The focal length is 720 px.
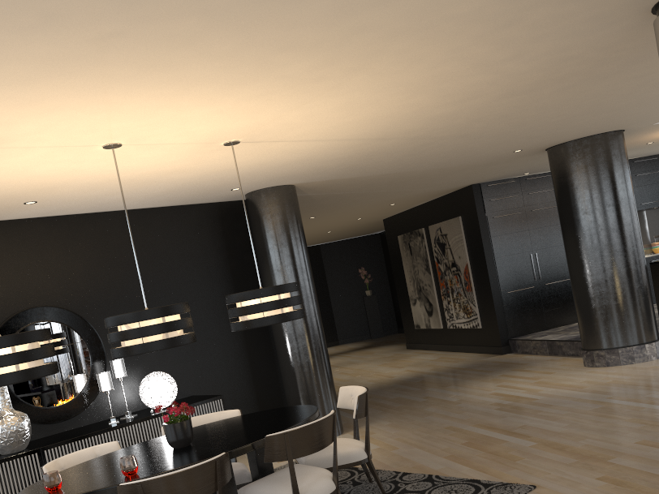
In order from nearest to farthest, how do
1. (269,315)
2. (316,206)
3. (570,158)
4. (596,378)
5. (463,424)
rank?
1. (269,315)
2. (463,424)
3. (596,378)
4. (570,158)
5. (316,206)

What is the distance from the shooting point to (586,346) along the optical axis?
28.6ft

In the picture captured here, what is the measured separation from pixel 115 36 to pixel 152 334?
1.92 m

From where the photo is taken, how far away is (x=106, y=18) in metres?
2.76

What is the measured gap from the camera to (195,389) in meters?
7.33

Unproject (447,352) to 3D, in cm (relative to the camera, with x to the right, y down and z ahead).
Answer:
(215, 192, 1290)

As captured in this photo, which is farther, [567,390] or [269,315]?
[567,390]

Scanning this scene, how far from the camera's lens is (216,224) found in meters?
7.84

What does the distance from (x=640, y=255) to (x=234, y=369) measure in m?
4.92

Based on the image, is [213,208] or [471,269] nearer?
[213,208]

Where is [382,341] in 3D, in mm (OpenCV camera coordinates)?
(1307, 2333, 17468)

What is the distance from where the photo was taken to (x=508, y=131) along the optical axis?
7055mm

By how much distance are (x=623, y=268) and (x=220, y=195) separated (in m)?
4.75

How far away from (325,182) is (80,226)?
2.63m

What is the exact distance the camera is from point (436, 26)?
3.59m

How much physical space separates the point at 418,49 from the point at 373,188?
5564 mm

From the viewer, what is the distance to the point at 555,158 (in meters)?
8.80

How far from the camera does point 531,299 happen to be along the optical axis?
37.6ft

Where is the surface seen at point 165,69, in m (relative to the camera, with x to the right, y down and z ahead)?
(-0.76, -0.82, 3.43)

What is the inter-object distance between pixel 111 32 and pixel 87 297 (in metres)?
4.34

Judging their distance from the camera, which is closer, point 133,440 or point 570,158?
point 133,440

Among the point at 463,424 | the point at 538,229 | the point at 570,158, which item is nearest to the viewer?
the point at 463,424

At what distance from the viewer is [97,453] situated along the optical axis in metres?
4.99
